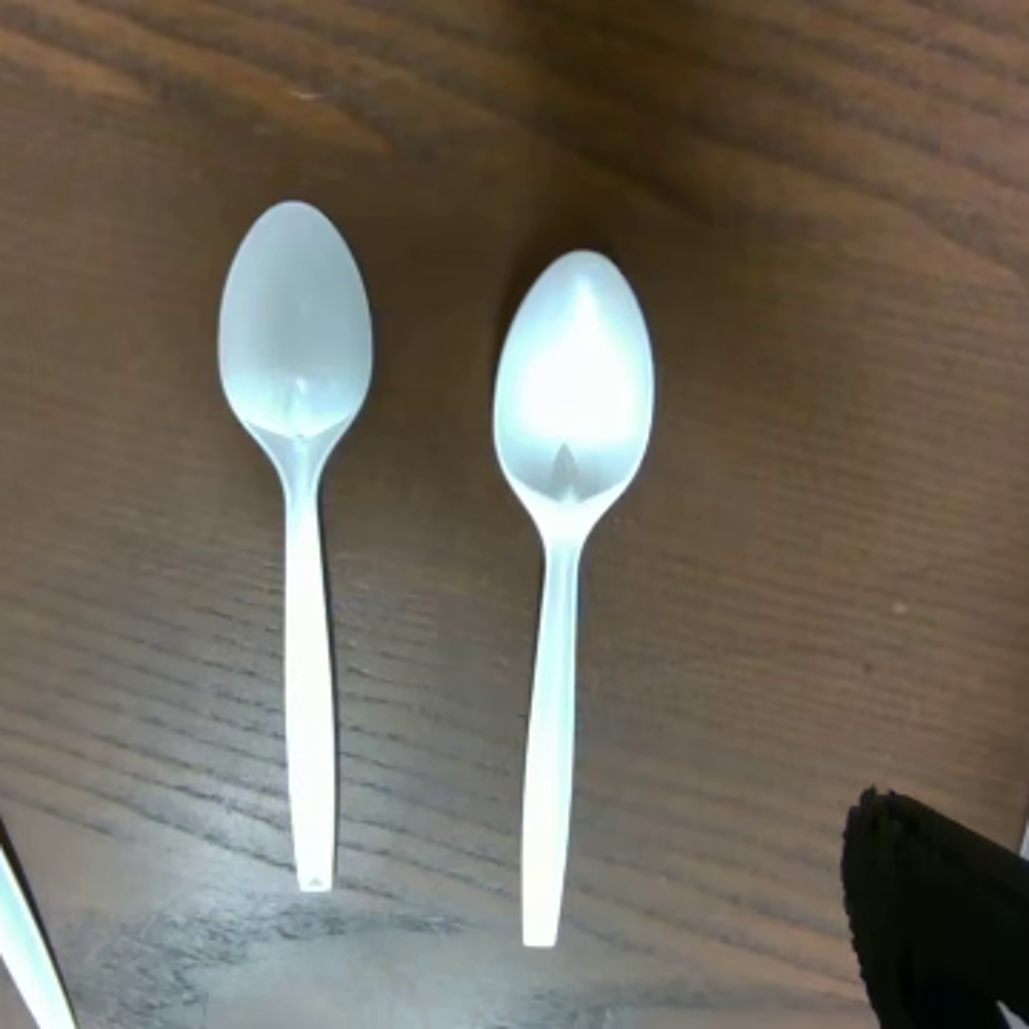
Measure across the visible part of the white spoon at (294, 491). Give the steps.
Physical size ≈ 16.4 cm
Edges: (294, 204), (294, 864)
Apparent size = 864 − 204 = 660 px
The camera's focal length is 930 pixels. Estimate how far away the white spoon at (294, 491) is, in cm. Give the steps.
Distance = focal length × physical size ÷ apparent size = 930 × 16.4 ÷ 660 = 23.1 cm
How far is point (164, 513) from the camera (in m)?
0.23
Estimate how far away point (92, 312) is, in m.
0.23
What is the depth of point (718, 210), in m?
0.23
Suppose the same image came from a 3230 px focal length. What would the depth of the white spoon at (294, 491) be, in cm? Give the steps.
Distance = focal length × physical size ÷ apparent size = 3230 × 16.4 ÷ 660 = 80.3 cm
